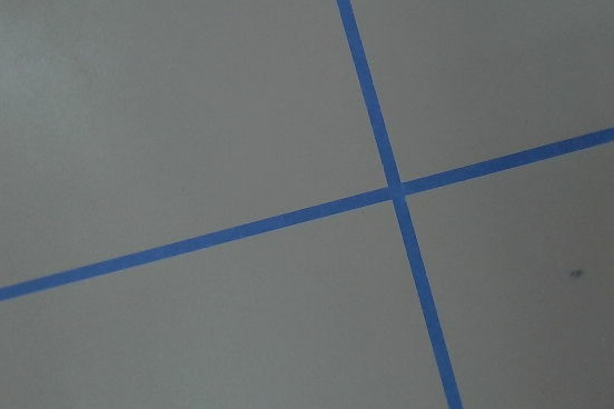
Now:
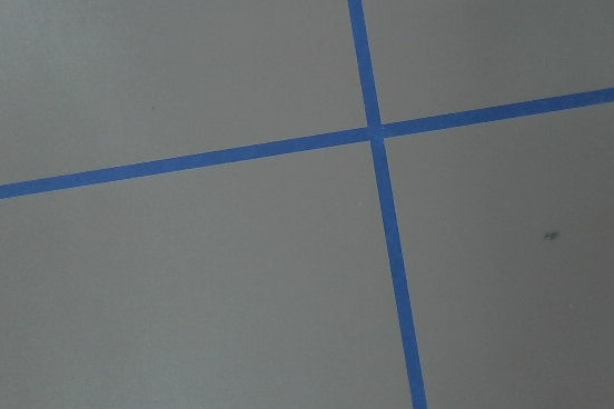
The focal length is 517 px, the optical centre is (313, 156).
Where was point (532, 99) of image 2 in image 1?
[543, 144]
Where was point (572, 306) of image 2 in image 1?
[604, 340]
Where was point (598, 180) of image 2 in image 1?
out of view
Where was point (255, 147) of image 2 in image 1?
[281, 216]
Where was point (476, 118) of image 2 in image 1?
[492, 167]
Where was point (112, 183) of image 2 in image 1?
[147, 265]
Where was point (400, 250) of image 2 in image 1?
[433, 303]
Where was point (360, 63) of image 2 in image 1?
[375, 126]
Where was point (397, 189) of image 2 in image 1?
[423, 244]
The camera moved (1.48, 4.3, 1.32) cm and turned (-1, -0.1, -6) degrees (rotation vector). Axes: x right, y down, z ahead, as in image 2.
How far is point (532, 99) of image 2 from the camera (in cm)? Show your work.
Match in image 1: (543, 144)
Lens distortion: small
Corrected for the turn = (543, 144) rotated by (1, 0.1, 6) degrees = (545, 159)
Disparity in y = 159 − 99 = 60 px
Pixels from centre = 159 − 156 = 3 px
Depth = (focal length × move down − pixels from centre × move ahead) ÷ disparity = (517 × 4.3 − 3 × 1.32) ÷ 60 = (2223.1 − 3.96) ÷ 60 = 2219.14 ÷ 60 = 37.0 cm
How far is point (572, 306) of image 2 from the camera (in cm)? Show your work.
Match in image 1: (604, 340)
Lens distortion: small
Corrected for the turn = (604, 340) rotated by (1, 0.1, 6) degrees = (583, 359)
Disparity in y = 359 − 306 = 53 px
Pixels from centre = 359 − 156 = 203 px
Depth = (focal length × move down − pixels from centre × move ahead) ÷ disparity = (517 × 4.3 − 203 × 1.32) ÷ 53 = (2223.1 − 267.96) ÷ 53 = 1955.14 ÷ 53 = 36.9 cm
